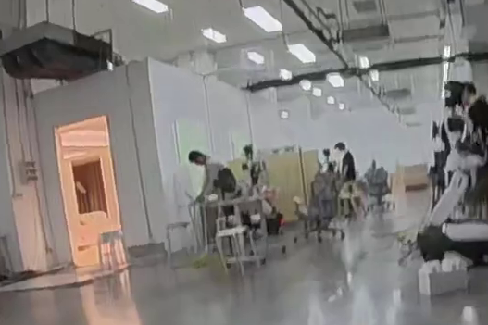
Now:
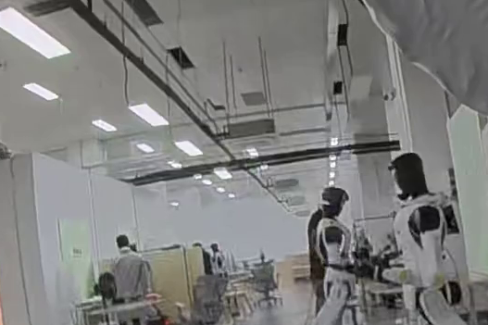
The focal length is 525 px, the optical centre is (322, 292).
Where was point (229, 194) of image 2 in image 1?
[339, 105]
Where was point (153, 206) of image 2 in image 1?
[264, 115]
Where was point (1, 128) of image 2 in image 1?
[114, 38]
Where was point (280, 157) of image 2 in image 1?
[392, 65]
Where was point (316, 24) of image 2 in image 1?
out of view
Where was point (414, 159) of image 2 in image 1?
out of view
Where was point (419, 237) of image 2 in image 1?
out of view
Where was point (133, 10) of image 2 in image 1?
out of view
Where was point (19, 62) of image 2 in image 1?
out of view
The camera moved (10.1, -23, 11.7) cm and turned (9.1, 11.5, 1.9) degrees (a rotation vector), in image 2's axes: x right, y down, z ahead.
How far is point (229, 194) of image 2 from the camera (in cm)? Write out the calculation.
Match in image 1: (339, 105)
Lens distortion: too large to triangulate
Estimated depth ≈ 771.3 cm
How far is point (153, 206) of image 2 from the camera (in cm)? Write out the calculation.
Match in image 1: (264, 115)
Lens distortion: too large to triangulate
Estimated depth ≈ 758.3 cm
